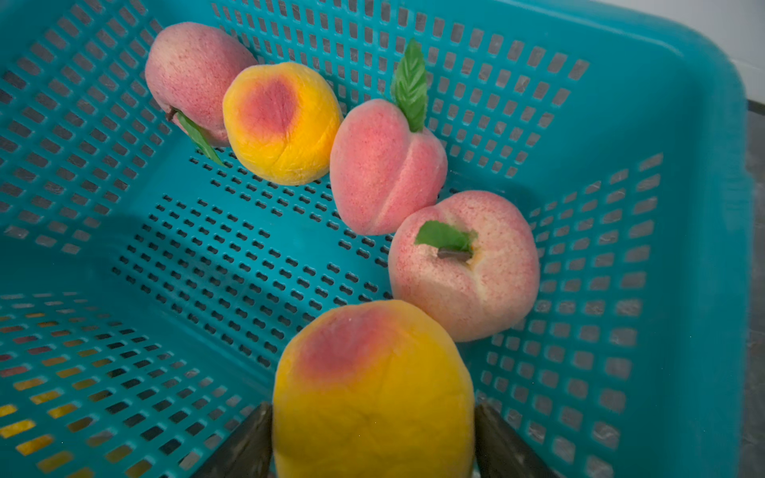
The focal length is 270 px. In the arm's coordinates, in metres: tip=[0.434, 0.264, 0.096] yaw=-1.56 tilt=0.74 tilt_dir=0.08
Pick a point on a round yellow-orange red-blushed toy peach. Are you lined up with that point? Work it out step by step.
Round yellow-orange red-blushed toy peach: at (373, 392)
Where the gripper would land, going straight down: (376, 390)
Offset right in the image ≈ 0.001 m
Offset up in the image ≈ 0.004 m
Image right, in the arm's axes = (cos(yaw), sin(yaw)) = (cos(-1.56), sin(-1.56)) = (0.011, -1.000)
Image up, in the arm's axes = (-sin(yaw), cos(yaw)) = (1.000, 0.011)
Move = offset right · image right + offset up · image up = 0.001 · (0.011, -1.000) + 0.004 · (1.000, 0.011) = (0.004, -0.001) m
New position = tip + move = (0.434, 0.264) + (0.004, -0.001) = (0.438, 0.263) m
Distance to move = √(0.004² + (-0.001)²) = 0.004 m
Lined up (within 0.02 m)? 0.004 < 0.02, so yes
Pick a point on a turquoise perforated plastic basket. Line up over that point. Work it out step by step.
Turquoise perforated plastic basket: at (683, 207)
Where the gripper would land, going straight down: (376, 390)
Offset right in the image ≈ 0.112 m
Offset up in the image ≈ 0.060 m
Image right, in the arm's axes = (cos(yaw), sin(yaw)) = (cos(-1.56), sin(-1.56)) = (0.011, -1.000)
Image up, in the arm's axes = (-sin(yaw), cos(yaw)) = (1.000, 0.011)
Move = offset right · image right + offset up · image up = 0.112 · (0.011, -1.000) + 0.060 · (1.000, 0.011) = (0.061, -0.111) m
New position = tip + move = (0.434, 0.264) + (0.061, -0.111) = (0.495, 0.153) m
Distance to move = √(0.061² + (-0.111)²) = 0.127 m
Lined up to begin with (within 0.02 m)? 0.127 ≥ 0.02, so no
